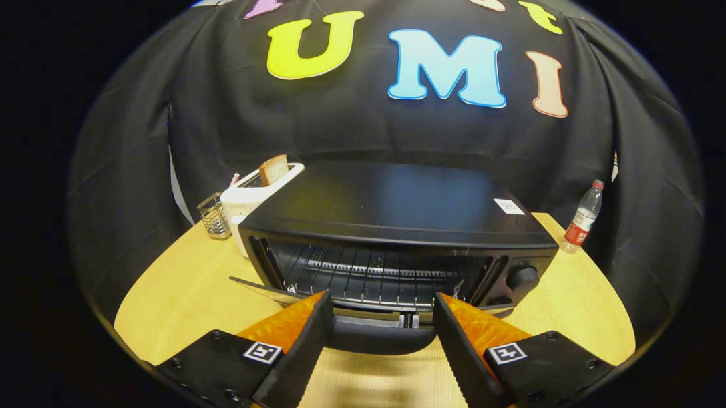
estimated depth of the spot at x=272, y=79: 0.512 metres.
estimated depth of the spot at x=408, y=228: 0.176 metres.
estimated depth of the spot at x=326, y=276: 0.315 metres.
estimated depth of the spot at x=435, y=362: 0.186 metres.
